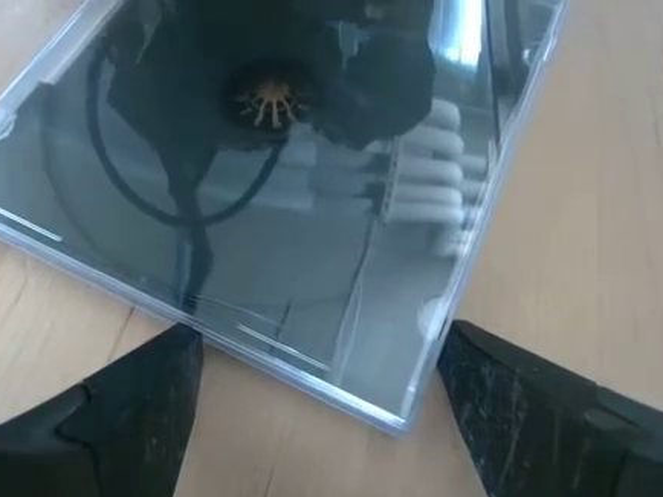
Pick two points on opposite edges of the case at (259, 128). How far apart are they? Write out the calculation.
Actual size: about 12.9 cm
Edge pixels: (50, 43), (486, 220)
Size in pixels = sqrt((486 - 50)^2 + (220 - 43)^2) = 471 px
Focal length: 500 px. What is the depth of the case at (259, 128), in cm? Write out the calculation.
Depth = focal length * actual size / size in pixels = 500 * 12.9 / 471 = 13.7 cm
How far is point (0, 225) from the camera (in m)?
0.120
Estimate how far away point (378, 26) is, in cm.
14.2
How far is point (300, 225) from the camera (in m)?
0.121
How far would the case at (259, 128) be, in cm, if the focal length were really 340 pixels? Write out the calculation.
Depth = focal length * actual size / size in pixels = 340 * 12.9 / 471 = 9.3 cm
